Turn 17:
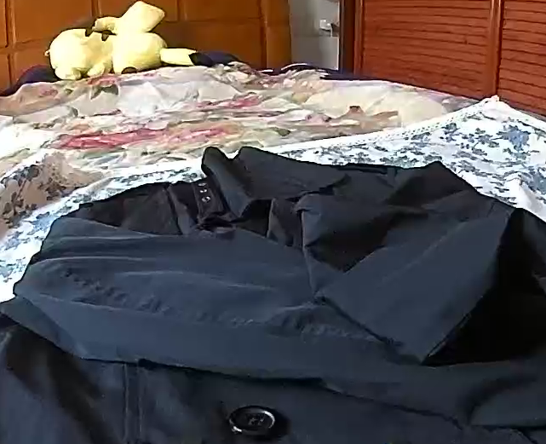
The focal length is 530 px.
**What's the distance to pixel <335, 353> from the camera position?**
264 millimeters

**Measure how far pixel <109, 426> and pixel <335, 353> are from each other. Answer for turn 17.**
121 millimeters

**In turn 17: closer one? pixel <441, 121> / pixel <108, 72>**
pixel <441, 121>

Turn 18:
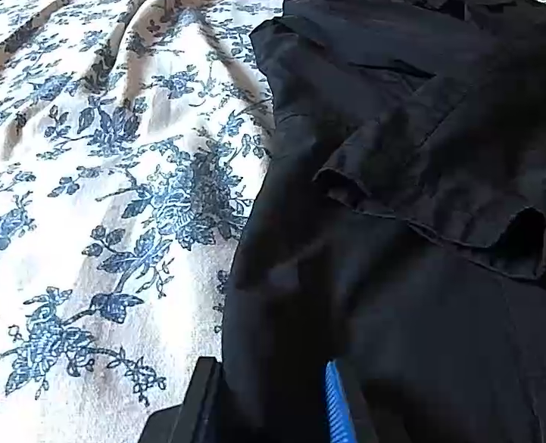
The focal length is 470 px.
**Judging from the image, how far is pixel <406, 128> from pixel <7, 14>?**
571 millimeters

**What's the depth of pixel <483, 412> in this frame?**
115 millimeters

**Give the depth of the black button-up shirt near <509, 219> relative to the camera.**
153 millimeters

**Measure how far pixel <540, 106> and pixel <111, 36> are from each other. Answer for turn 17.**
1332 millimeters

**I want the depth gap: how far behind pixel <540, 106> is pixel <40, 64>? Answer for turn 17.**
582 millimeters

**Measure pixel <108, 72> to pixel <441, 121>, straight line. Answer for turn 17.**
1117 millimeters

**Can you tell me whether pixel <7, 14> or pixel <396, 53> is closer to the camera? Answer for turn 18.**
pixel <396, 53>

